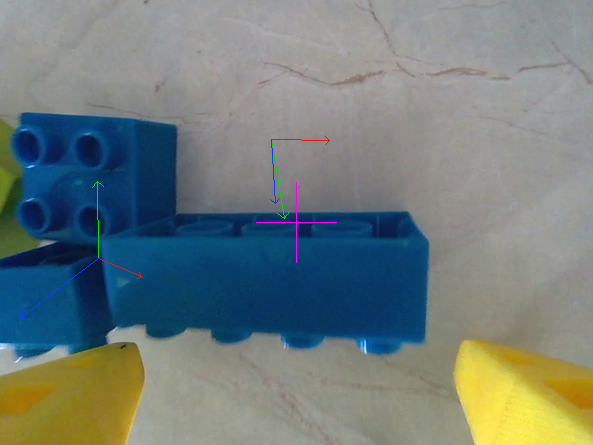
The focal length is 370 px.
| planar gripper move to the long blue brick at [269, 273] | Left 0.2 in; up 1.3 in. |
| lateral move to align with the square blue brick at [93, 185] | Left 1.9 in. |
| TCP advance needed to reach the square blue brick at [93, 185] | 0.5 in. |
